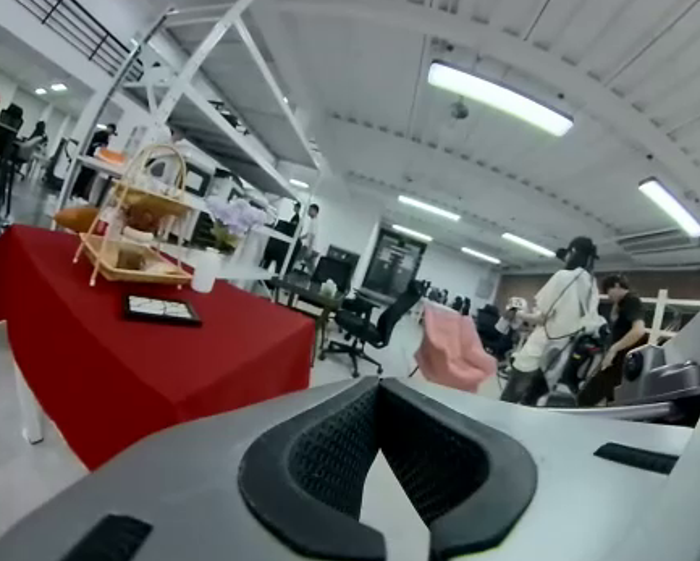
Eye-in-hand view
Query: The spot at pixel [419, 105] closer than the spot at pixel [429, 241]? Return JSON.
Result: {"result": true}
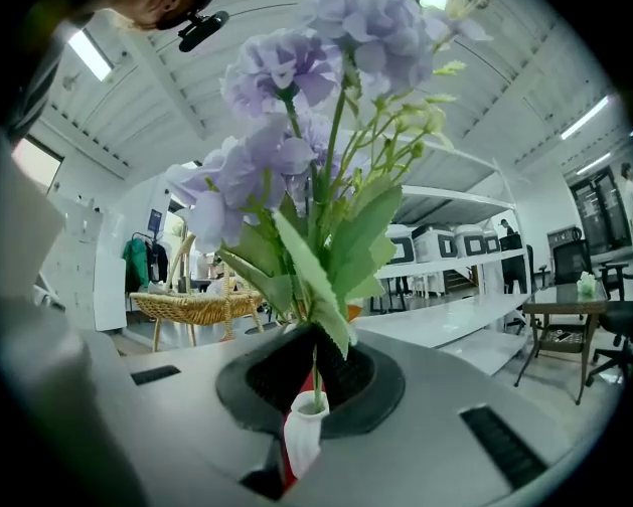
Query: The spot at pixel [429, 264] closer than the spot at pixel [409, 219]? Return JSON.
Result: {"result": true}
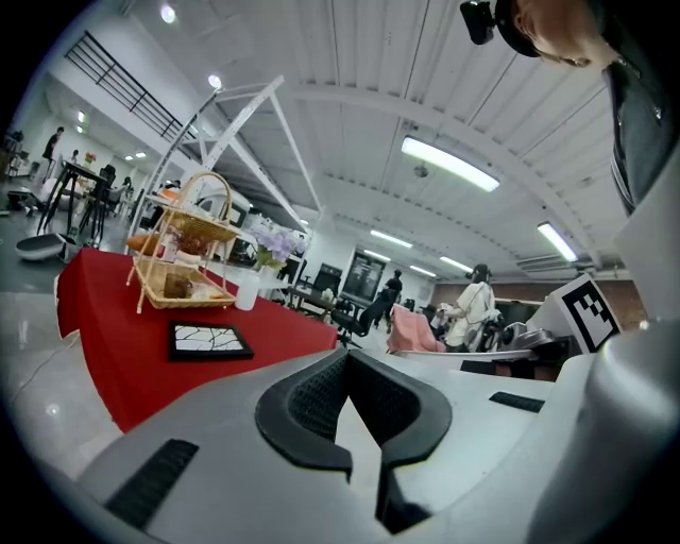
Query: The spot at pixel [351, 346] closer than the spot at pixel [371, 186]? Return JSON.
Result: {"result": true}
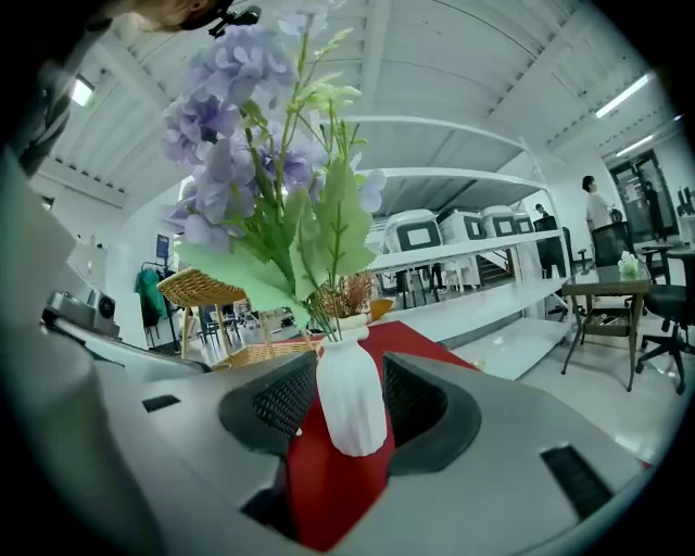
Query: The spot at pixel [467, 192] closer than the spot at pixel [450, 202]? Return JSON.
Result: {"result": true}
